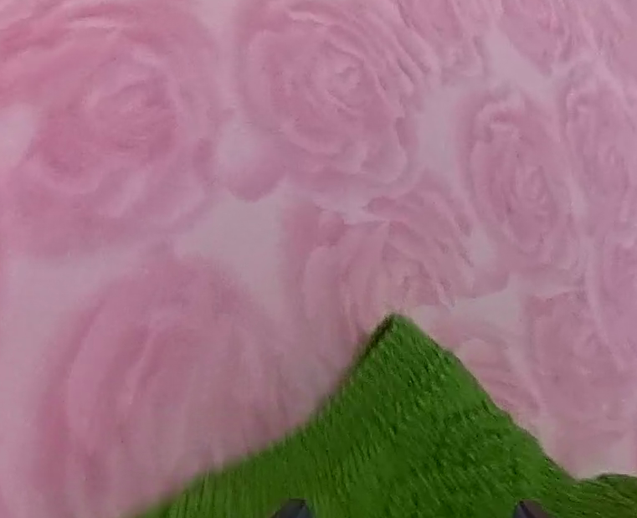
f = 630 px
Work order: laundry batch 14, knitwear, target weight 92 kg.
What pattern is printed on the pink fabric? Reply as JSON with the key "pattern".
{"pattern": "roses"}
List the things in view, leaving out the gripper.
Green knitted cloth, pink floral fabric
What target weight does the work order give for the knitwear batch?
The work order gives a target weight of 92 kg.
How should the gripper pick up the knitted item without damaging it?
Pinch a fold gently, avoid snagging
Let me know the depth of the pink rose-print bedspread at (110,146). Use centimetres. Just the number.
25.0
